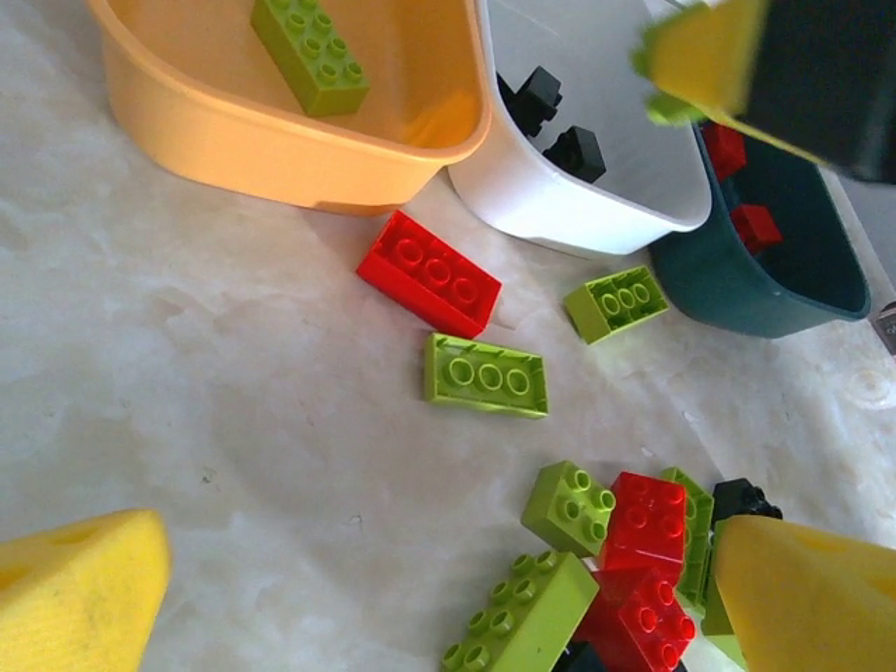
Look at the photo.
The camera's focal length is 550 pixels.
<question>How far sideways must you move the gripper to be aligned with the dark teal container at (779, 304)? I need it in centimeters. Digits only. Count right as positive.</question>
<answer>21</answer>
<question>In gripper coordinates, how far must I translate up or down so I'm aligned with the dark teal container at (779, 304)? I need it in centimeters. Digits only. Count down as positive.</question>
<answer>6</answer>
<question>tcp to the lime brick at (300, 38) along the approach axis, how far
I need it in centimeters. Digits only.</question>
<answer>24</answer>
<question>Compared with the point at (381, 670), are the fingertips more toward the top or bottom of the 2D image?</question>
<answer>top</answer>
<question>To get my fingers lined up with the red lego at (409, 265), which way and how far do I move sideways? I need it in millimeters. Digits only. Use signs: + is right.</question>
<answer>-15</answer>
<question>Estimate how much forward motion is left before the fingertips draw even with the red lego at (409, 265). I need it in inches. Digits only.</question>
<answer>7</answer>
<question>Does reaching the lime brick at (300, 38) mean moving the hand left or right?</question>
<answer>left</answer>
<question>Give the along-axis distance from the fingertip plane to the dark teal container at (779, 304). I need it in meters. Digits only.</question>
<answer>0.25</answer>
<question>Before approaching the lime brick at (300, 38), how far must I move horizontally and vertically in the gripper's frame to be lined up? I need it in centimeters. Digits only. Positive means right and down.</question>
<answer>(-7, -9)</answer>
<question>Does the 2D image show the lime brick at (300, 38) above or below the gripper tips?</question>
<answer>above</answer>
